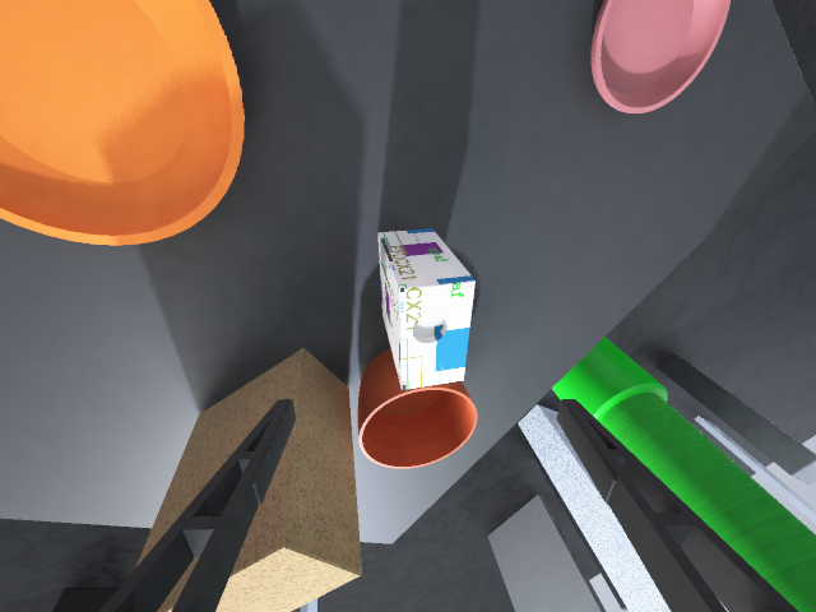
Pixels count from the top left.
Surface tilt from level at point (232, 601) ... 0 degrees
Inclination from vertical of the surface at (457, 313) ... 90 degrees
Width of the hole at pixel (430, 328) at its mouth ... 1.7 cm
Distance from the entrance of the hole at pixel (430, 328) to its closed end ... 0.5 cm
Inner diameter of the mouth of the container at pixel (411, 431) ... 8.0 cm
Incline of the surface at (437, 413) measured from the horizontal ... 81 degrees
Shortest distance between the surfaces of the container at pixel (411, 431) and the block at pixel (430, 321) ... 2.3 cm
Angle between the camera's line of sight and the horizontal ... 56 degrees
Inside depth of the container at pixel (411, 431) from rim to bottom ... 4.5 cm
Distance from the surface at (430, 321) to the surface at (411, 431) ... 15.0 cm
